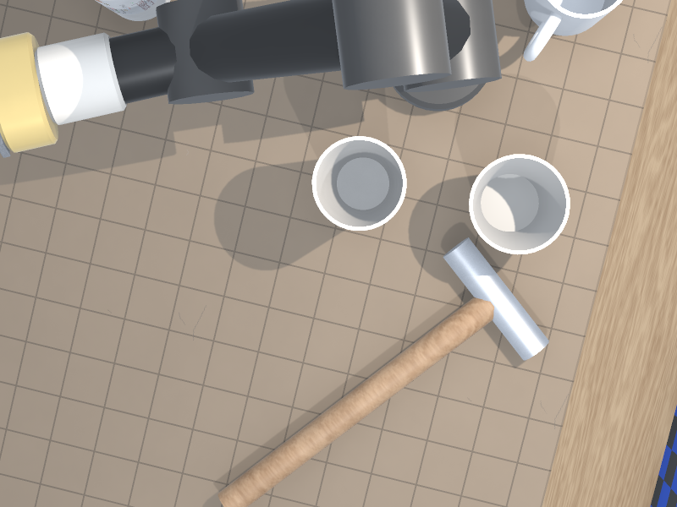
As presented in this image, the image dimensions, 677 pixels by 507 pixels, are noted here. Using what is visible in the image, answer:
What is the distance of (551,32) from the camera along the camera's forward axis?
92.7 centimetres

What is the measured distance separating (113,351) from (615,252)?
818mm

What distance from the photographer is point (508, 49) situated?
1.020m

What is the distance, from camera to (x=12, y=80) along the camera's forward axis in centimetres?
92.0

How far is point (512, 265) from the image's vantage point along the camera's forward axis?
3.380 ft

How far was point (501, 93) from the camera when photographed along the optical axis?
102.2 centimetres

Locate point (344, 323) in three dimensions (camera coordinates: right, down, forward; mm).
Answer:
(5, 60, 1040)

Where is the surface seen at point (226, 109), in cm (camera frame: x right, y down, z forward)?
(-9.5, -12.3, 103.4)

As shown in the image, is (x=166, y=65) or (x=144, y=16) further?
(x=144, y=16)

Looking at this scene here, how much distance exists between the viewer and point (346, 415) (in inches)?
40.09

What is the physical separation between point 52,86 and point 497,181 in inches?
14.56

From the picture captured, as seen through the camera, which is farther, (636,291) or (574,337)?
(636,291)

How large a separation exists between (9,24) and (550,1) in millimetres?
458

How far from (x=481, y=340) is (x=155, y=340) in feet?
0.917

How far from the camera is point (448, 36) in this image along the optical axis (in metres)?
0.789

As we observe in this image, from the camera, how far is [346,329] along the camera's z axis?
1.040 metres

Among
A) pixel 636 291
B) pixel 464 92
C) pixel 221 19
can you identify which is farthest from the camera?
pixel 636 291

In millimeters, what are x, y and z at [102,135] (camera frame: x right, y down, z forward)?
(-201, -101, 1040)

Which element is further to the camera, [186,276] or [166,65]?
[186,276]

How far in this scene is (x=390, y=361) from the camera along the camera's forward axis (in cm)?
102.6

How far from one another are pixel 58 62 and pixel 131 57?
55 millimetres

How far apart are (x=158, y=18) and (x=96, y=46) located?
0.053m

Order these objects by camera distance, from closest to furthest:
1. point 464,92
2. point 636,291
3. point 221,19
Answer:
point 221,19 < point 464,92 < point 636,291
